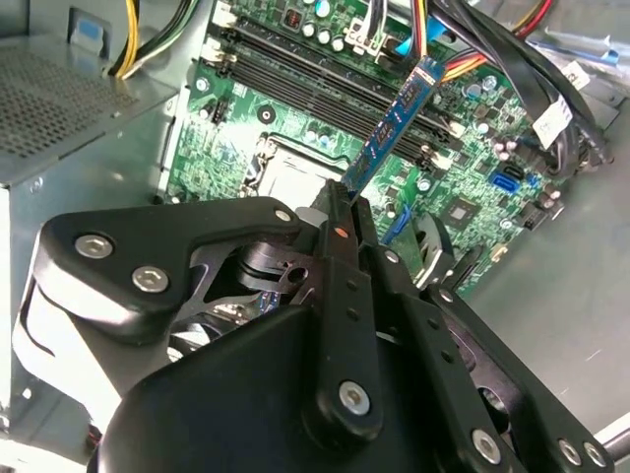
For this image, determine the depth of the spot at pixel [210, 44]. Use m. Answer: 0.222 m
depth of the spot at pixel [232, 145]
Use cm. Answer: 26.3 cm
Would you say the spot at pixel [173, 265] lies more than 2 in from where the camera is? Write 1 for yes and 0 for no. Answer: 1
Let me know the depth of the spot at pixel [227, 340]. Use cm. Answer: 7.4 cm
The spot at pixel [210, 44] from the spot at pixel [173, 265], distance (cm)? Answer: 18.6 cm
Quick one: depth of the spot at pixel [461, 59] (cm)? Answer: 18.6 cm
